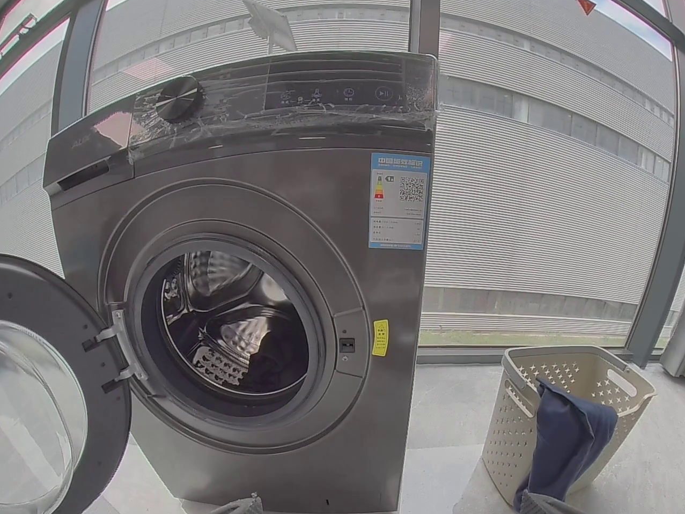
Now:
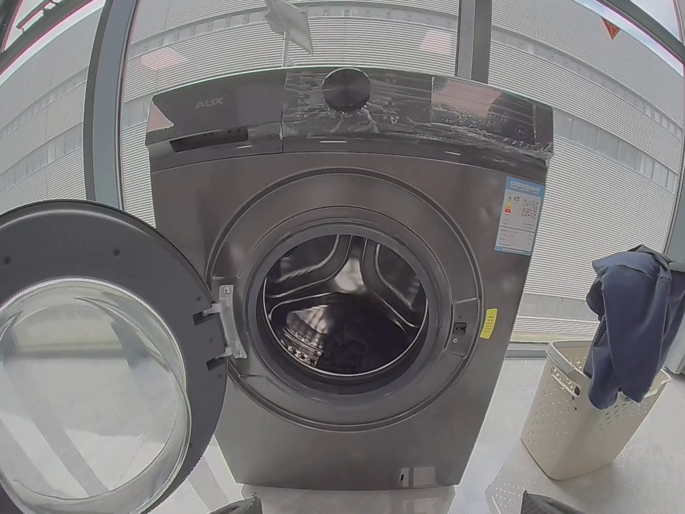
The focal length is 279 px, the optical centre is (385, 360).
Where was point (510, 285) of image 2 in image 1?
[403, 289]
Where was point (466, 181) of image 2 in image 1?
[319, 168]
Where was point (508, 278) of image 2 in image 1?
[397, 281]
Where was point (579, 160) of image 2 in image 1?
[555, 145]
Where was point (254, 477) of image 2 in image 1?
[187, 493]
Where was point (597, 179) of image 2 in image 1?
[577, 166]
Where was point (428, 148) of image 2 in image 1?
[267, 140]
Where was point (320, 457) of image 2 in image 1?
[238, 478]
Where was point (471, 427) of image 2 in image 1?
[391, 453]
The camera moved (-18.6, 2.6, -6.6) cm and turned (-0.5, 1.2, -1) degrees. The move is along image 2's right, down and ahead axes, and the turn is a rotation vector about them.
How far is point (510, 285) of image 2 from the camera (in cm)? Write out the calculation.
Same point in image 1: (403, 289)
Lens distortion: too large to triangulate
Depth by eye ≈ 41.5 cm
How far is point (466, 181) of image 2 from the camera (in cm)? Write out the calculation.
Same point in image 1: (319, 168)
Lens distortion: too large to triangulate
Depth by eye ≈ 33.0 cm
